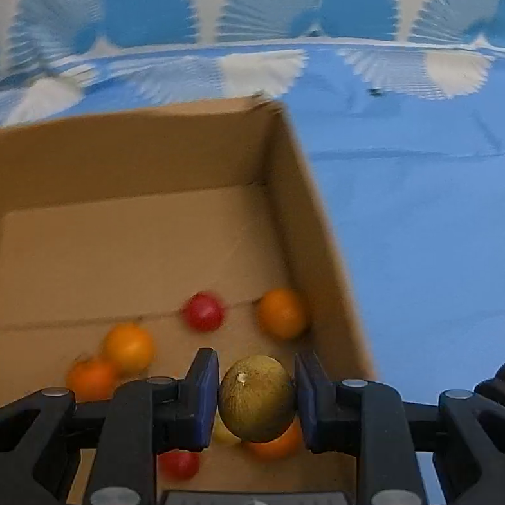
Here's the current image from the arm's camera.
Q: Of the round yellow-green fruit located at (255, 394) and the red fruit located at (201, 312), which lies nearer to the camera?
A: round yellow-green fruit
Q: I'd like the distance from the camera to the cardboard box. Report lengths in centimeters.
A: 42.6
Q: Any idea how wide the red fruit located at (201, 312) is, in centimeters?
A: 3.2
